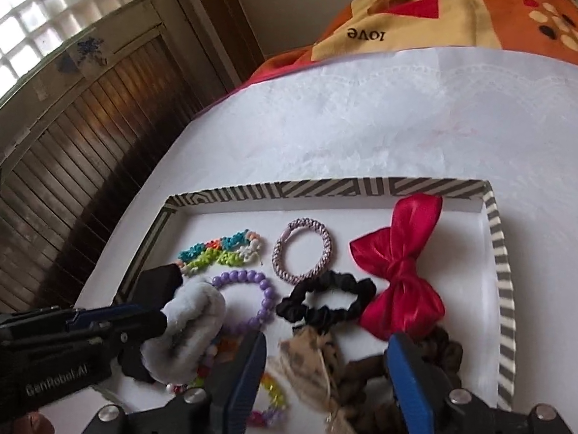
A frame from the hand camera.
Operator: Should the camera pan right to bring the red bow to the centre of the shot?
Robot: yes
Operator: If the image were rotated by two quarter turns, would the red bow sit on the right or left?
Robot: left
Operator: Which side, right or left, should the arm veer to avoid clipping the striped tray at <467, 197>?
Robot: left
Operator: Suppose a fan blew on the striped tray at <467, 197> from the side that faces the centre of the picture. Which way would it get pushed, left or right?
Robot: right
